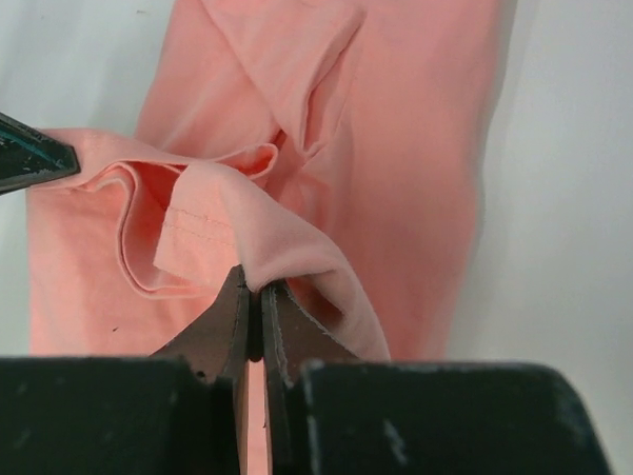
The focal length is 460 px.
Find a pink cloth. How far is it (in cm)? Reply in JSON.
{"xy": [293, 169], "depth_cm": 25.6}
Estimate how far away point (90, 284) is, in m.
0.245
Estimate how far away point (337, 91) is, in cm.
26.1
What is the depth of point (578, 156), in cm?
21.9
